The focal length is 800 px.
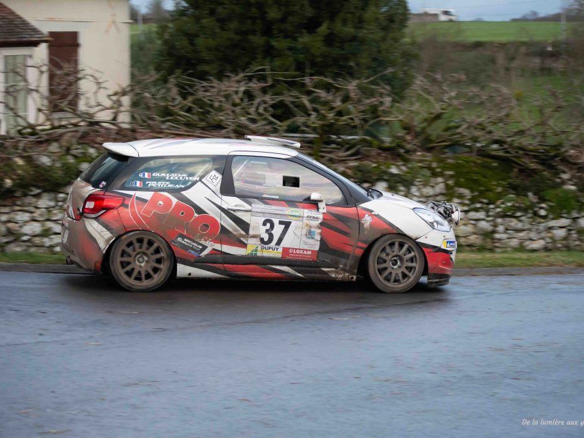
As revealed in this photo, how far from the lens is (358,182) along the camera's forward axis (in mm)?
13573

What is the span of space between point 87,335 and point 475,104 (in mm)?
10081

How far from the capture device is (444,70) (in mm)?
33044

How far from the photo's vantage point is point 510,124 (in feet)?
49.4

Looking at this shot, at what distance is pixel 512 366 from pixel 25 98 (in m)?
13.9

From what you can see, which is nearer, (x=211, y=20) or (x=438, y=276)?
(x=438, y=276)

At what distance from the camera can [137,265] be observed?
347 inches

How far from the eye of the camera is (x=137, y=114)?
14057 mm

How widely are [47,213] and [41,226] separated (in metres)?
0.21

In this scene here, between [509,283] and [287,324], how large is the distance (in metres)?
4.12

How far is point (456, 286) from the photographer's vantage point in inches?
400

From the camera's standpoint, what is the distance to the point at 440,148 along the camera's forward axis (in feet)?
48.9

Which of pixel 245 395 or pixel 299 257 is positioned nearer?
pixel 245 395

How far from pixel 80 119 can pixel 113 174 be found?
16.9ft

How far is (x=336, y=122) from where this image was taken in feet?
47.2

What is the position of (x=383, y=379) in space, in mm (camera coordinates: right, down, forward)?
(717, 1268, 6310)

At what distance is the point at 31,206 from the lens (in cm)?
1216

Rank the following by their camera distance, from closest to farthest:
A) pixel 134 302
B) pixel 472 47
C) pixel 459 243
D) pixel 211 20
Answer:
pixel 134 302
pixel 459 243
pixel 211 20
pixel 472 47

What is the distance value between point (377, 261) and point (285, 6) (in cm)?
1079

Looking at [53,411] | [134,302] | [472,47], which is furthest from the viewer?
[472,47]

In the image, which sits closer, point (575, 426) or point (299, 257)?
point (575, 426)

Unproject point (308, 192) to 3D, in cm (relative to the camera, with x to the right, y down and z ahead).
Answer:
(19, -30, 919)

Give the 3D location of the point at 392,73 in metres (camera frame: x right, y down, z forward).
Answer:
(2.58, -3.72, 20.51)
